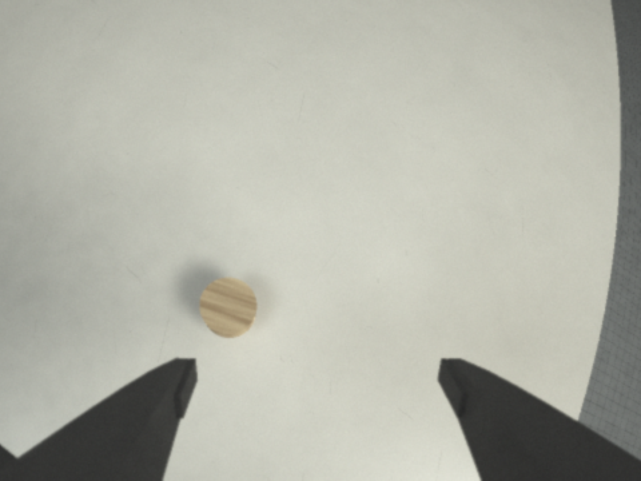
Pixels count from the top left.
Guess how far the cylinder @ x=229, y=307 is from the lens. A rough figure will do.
25 cm
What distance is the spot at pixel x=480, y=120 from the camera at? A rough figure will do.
36 cm
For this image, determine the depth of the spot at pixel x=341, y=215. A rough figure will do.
30 cm
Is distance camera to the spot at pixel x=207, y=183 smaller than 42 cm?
yep
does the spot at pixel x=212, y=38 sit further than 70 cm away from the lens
nope
